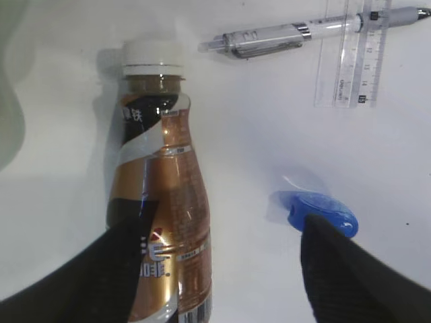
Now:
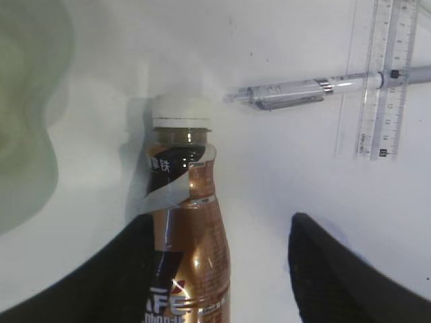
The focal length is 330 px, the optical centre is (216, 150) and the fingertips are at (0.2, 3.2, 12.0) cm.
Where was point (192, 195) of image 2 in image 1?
[167, 144]
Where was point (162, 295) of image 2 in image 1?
[141, 242]
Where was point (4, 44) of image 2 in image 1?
out of view
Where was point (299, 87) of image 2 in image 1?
[276, 32]
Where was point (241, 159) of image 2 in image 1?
[218, 111]
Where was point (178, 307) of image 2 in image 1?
[157, 253]
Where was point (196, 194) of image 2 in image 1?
[171, 144]
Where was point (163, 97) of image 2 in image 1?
[132, 43]
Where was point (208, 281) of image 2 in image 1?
[186, 228]
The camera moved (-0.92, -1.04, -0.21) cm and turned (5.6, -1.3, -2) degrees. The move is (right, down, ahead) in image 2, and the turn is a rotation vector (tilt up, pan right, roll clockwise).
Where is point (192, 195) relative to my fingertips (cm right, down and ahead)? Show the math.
Same point in image 1: (167, 144)
Lens distortion: small
With the camera's turn undone = (167, 144) rotated by (-5.6, 1.3, 2) degrees = (174, 175)
Shift in y = 175 − 195 = -20 px
Pixels from centre = 175 − 150 = 25 px
Depth = (focal length × move down − pixels from centre × move ahead) ÷ shift = (330 × (-1.04) − 25 × (-0.21)) ÷ (-20) = (-343.2 − (-5.25)) ÷ (-20) = -337.95 ÷ (-20) = 16.9 cm
Right of the camera = (x − centre x) × depth ÷ focal length = (192 − 216) × 16.9 ÷ 330 = -1.2 cm
Down from the camera = (y − centre y) × depth ÷ focal length = (195 − 150) × 16.9 ÷ 330 = 2.3 cm
From the fingertips = (right, down, depth) − fingertips = (-1.2, 2.3, 16.9) − (0.2, 3.2, 12.0) = (-1.4, -0.9, 4.9) cm
Between the fingers? no
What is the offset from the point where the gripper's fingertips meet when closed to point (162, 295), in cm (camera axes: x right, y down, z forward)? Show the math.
Same point in image 1: (141, 242)
Lens distortion: small
With the camera's turn undone = (141, 242) rotated by (-5.6, 1.3, 2) degrees = (143, 275)
Shift in y = 275 − 295 = -20 px
Pixels from centre = 275 − 150 = 125 px
Depth = (focal length × move down − pixels from centre × move ahead) ÷ shift = (330 × (-1.04) − 125 × (-0.21)) ÷ (-20) = (-343.2 − (-26.25)) ÷ (-20) = -316.95 ÷ (-20) = 15.8 cm
Right of the camera = (x − centre x) × depth ÷ focal length = (162 − 216) × 15.8 ÷ 330 = -2.6 cm
Down from the camera = (y − centre y) × depth ÷ focal length = (295 − 150) × 15.8 ÷ 330 = 6.9 cm
From the fingertips = (right, down, depth) − fingertips = (-2.6, 6.9, 15.8) − (0.2, 3.2, 12.0) = (-2.8, 3.7, 3.8) cm
Between the fingers? no
